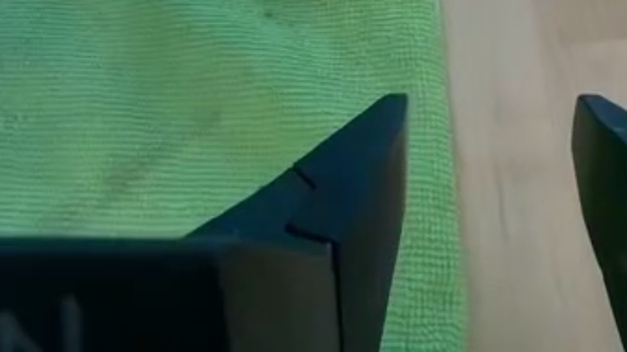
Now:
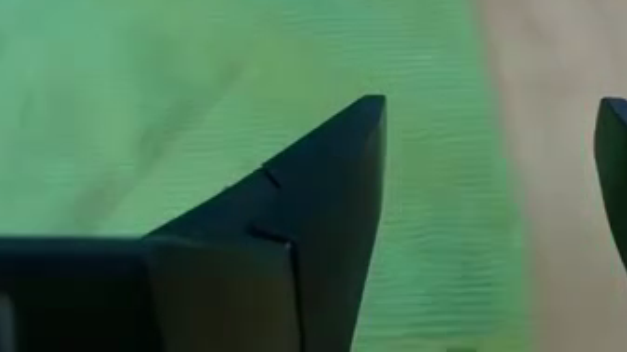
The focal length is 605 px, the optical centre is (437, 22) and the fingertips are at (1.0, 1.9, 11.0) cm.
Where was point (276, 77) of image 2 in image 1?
[250, 126]
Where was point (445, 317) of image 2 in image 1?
out of view
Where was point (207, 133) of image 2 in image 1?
[176, 173]
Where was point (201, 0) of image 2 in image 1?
[191, 46]
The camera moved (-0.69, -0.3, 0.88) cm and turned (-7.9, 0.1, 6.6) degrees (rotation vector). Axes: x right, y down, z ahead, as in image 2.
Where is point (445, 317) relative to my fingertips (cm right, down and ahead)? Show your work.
Same point in image 1: out of view, so can't triangulate
Depth by eye ≈ 14.5 cm
Right of the camera = (x - centre x) × depth / focal length = (445 - 437) × 14.5 / 605 = 0.2 cm
Down from the camera = (y - centre y) × depth / focal length = (317 - 22) × 14.5 / 605 = 7.1 cm
Offset = (right, down, depth) - fingertips = (0.2, 7.1, 14.5) - (1.0, 1.9, 11.0) = (-0.8, 5.2, 3.5) cm
Between the fingers? no
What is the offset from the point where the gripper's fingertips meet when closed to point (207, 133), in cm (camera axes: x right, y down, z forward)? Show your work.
Same point in image 1: (176, 173)
Lens distortion: small, but the parallax is too slight for a reliable depth
Depth by eye ≈ 17.2 cm
Right of the camera = (x - centre x) × depth / focal length = (207 - 437) × 17.2 / 605 = -6.5 cm
Down from the camera = (y - centre y) × depth / focal length = (133 - 22) × 17.2 / 605 = 3.2 cm
Offset = (right, down, depth) - fingertips = (-6.5, 3.2, 17.2) - (1.0, 1.9, 11.0) = (-7.5, 1.3, 6.2) cm
Between the fingers? no
